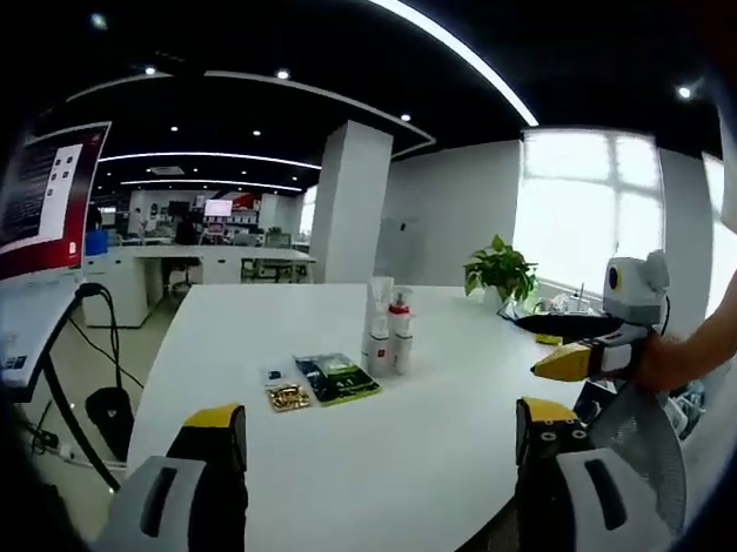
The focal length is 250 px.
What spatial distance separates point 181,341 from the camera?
42.9 cm

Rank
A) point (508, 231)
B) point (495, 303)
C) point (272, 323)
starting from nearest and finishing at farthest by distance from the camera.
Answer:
point (272, 323) → point (495, 303) → point (508, 231)

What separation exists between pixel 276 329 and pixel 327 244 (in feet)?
7.845

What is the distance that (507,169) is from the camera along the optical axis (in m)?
2.392

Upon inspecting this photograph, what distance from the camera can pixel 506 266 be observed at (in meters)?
1.046

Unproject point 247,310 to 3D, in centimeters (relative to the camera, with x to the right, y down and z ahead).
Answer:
(-37.6, 10.2, 70.1)

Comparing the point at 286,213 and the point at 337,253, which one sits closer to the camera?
the point at 337,253

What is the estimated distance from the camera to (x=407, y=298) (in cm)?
48.6

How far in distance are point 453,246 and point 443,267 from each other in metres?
0.303

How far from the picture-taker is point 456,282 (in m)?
2.937

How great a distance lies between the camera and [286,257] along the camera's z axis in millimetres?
2505

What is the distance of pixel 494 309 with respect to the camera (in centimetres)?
111.2

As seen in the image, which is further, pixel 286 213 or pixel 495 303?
pixel 286 213

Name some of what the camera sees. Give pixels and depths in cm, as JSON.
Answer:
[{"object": "potted plant", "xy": [498, 268], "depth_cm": 105.7}, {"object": "white square pillar", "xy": [349, 201], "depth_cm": 290.1}]

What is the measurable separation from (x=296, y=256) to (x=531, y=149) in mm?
2989

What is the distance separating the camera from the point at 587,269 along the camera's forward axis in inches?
66.25

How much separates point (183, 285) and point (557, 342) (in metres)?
4.725

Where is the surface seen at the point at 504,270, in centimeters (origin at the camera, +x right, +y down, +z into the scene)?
(63.8, -3.3, 104.2)
